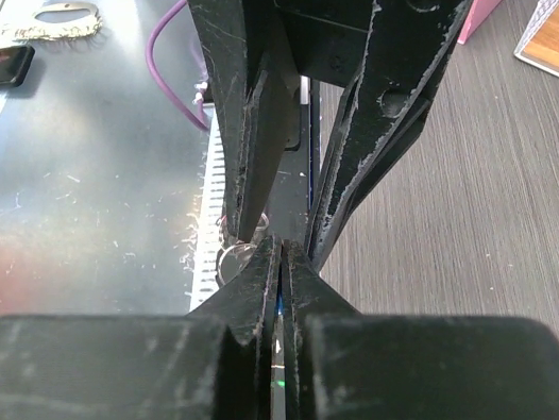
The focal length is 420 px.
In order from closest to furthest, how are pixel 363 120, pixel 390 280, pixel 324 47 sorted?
pixel 363 120
pixel 324 47
pixel 390 280

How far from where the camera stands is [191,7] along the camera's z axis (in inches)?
4.69

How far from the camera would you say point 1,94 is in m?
0.637

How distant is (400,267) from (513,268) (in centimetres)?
11.2

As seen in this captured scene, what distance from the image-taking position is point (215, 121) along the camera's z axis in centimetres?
54.7

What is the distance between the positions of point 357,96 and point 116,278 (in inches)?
17.01

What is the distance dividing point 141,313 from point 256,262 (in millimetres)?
382

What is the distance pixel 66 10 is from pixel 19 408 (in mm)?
822

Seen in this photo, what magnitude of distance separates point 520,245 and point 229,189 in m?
0.377

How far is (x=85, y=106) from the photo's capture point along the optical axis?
59.5 centimetres

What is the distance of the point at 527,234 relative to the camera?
0.423 meters

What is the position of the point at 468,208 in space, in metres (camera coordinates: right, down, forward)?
(0.204, -0.001, 0.445)

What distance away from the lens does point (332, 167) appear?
0.138 m

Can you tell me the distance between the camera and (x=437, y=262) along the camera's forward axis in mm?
428

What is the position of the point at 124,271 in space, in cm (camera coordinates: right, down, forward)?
(-17.7, 7.0, 48.1)

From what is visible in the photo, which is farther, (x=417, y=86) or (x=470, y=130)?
(x=470, y=130)

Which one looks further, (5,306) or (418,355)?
(5,306)

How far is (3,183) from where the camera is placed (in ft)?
1.851

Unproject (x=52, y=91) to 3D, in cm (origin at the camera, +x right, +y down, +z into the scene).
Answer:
(-33.9, -17.7, 62.0)

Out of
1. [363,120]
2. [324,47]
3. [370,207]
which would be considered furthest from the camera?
[370,207]

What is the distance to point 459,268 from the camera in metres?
0.421

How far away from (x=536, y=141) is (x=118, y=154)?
1.682 feet
